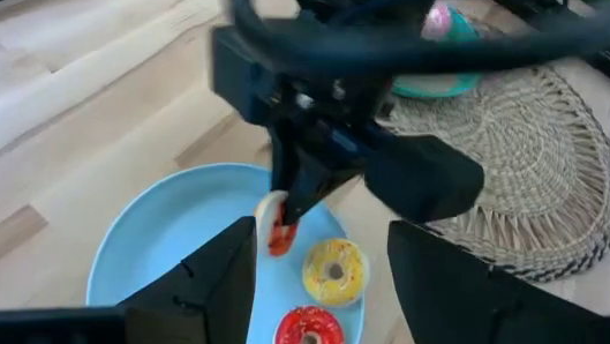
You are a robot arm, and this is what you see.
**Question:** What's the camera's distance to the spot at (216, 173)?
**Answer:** About 0.304 meters.

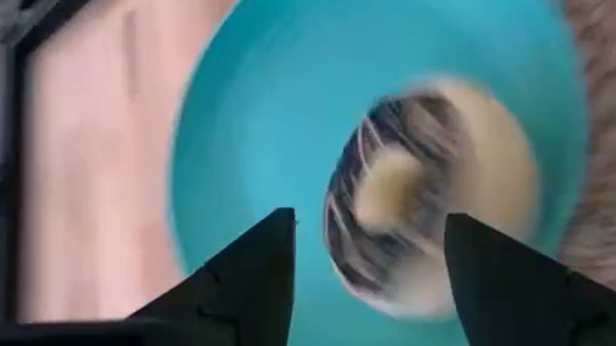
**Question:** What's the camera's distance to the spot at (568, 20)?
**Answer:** About 0.176 meters.

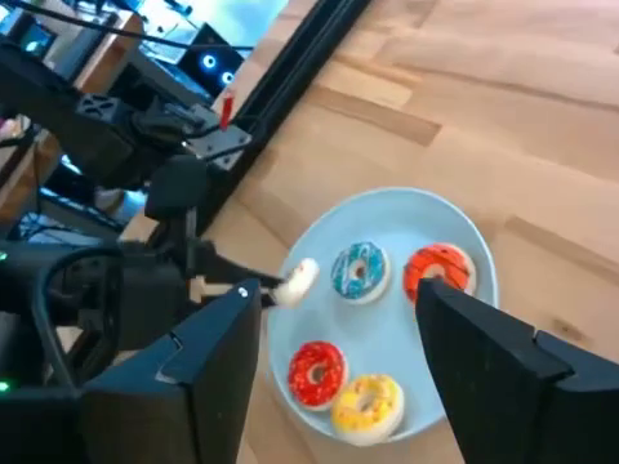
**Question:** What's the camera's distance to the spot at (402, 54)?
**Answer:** About 0.421 meters.

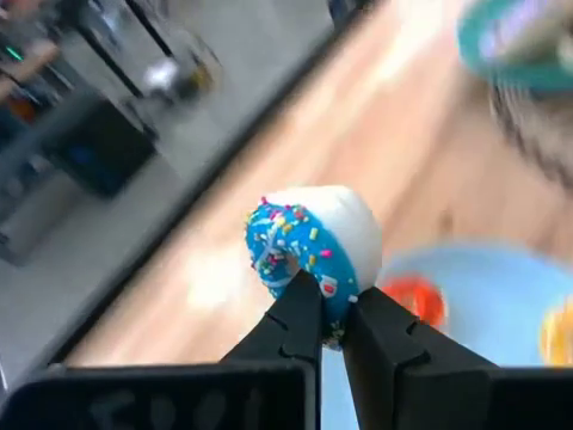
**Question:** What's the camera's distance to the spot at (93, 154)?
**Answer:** About 2.332 meters.

